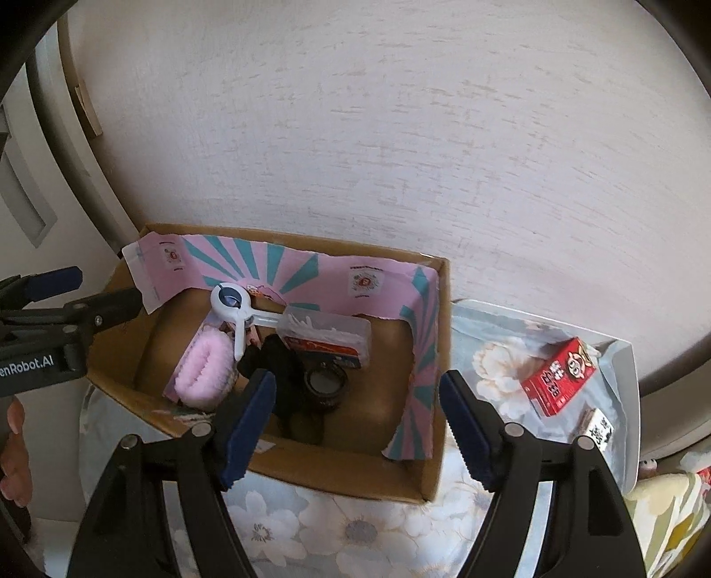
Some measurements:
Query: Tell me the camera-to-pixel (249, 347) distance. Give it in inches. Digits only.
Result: 9.6
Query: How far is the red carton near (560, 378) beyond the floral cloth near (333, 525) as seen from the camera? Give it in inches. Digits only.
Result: 1.6
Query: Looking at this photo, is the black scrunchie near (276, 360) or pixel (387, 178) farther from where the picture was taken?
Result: black scrunchie near (276, 360)
